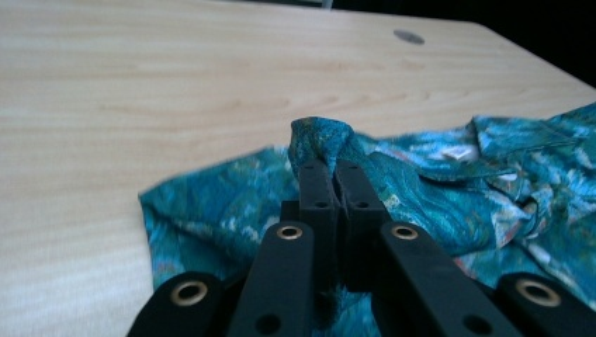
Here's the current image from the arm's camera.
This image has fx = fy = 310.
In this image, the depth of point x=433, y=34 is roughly 49.6 centimetres.
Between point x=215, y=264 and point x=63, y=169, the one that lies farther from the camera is point x=63, y=169.
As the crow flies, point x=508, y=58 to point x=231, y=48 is 44.8 centimetres.
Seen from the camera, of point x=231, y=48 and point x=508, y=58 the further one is point x=508, y=58.
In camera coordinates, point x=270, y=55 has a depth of 32.2 centimetres.
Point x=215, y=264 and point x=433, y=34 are 51.5 centimetres apart.
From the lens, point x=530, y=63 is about 49.6 centimetres away.
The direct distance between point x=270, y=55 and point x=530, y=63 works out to 44.8 centimetres.
